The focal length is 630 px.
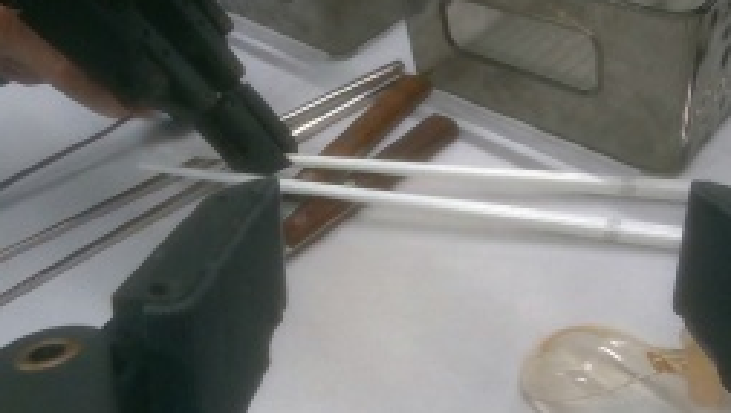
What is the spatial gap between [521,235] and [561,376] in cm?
6.4

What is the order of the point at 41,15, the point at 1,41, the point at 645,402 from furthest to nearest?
the point at 1,41, the point at 41,15, the point at 645,402

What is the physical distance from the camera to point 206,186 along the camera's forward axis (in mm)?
317

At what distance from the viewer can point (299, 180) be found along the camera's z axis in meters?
0.286

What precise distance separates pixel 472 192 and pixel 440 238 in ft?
0.097

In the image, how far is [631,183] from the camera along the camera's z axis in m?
0.247

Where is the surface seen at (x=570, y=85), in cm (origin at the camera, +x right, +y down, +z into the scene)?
(8.5, -5.0, 25.2)

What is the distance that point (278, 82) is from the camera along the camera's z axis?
37.3 centimetres

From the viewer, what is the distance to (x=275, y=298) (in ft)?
0.308

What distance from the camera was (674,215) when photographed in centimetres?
23.7

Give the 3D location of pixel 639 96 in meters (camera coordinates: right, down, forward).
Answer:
(0.105, -0.042, 0.230)

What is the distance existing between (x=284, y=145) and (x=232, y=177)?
1.41 inches

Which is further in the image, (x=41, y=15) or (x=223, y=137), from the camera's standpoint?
(x=223, y=137)

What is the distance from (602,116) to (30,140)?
322 millimetres

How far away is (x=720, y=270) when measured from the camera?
86mm

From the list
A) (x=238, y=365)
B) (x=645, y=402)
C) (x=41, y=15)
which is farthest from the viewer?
(x=41, y=15)

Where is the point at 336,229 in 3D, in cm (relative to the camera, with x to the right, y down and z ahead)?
(-1.2, 1.0, 27.1)

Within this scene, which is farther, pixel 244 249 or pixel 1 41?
pixel 1 41

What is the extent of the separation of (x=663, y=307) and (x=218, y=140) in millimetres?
193

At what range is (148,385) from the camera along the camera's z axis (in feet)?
0.228

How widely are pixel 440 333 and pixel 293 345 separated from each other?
0.177ft

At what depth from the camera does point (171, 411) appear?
0.071 metres

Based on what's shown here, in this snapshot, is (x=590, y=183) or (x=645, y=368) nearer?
(x=645, y=368)
